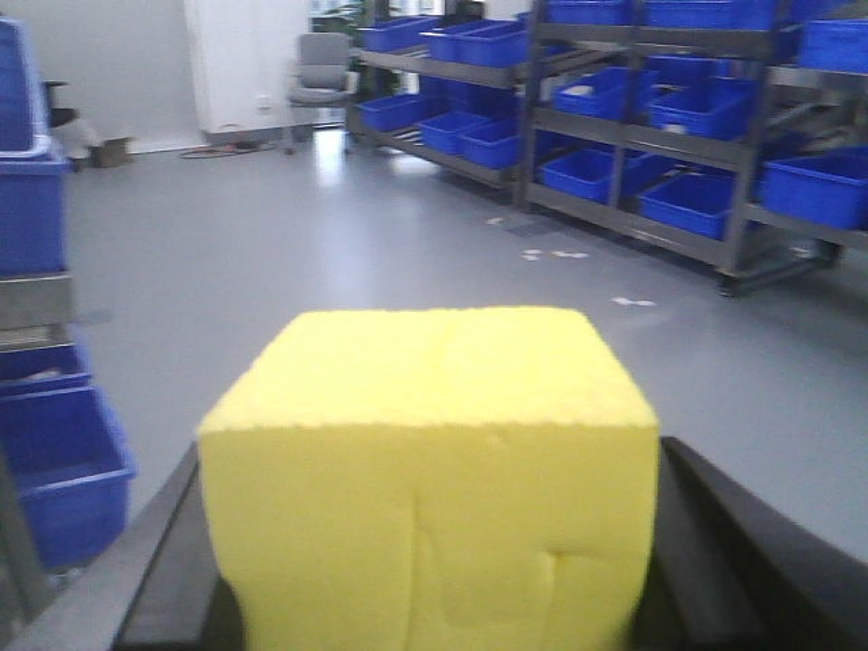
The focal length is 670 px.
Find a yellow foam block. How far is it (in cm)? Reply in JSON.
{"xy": [430, 449], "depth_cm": 7.5}
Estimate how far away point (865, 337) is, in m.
2.240
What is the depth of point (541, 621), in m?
0.083
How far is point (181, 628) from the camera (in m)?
0.072
